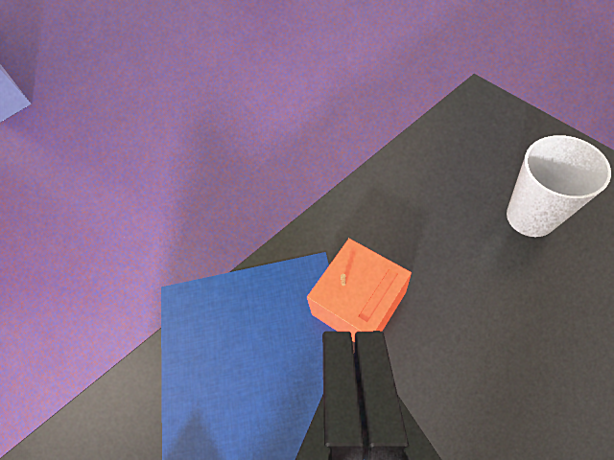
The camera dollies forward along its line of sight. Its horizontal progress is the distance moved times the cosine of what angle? 60 deg
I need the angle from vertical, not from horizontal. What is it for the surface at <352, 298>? 90 deg
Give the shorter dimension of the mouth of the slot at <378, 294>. 1.2 cm
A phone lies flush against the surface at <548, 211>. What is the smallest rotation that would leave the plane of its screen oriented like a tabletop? 83 deg
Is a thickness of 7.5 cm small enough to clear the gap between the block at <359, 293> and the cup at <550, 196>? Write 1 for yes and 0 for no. 1
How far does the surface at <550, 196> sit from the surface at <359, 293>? 23.0 cm
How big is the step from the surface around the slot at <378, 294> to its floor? 0.4 cm
